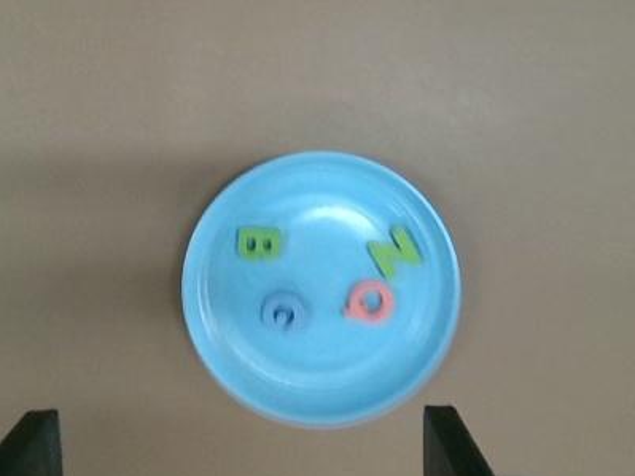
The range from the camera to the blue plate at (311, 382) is 468 millimetres.
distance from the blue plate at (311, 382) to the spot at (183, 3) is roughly 294 millimetres
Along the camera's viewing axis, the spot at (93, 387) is 472 millimetres out.
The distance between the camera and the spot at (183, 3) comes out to 432 millimetres.
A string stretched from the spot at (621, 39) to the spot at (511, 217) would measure 152 millimetres.
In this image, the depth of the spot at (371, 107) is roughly 449 millimetres.
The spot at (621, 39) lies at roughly 450 millimetres from the camera.
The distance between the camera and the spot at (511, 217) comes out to 467 millimetres.
